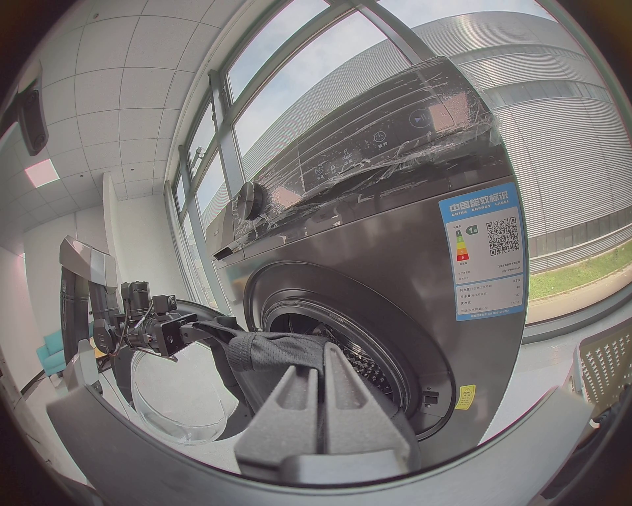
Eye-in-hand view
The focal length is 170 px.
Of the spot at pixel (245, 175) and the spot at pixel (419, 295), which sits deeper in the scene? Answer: spot at pixel (245, 175)
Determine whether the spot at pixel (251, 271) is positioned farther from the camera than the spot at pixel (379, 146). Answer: yes
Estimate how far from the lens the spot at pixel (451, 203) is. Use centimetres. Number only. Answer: 11.0
